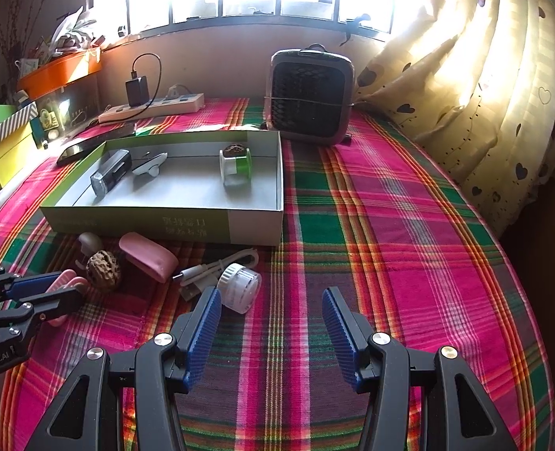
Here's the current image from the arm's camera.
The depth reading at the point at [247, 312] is one hundred forty-six millimetres.
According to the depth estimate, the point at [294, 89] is two hundred seventy-nine millimetres from the camera.
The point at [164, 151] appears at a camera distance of two hundred seventy-six millimetres.
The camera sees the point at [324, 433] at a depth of ninety-one millimetres.
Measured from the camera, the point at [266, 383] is one hundred thirteen millimetres away.
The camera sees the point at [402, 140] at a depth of four hundred one millimetres.
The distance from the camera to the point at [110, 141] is two hundred fifty-seven millimetres.
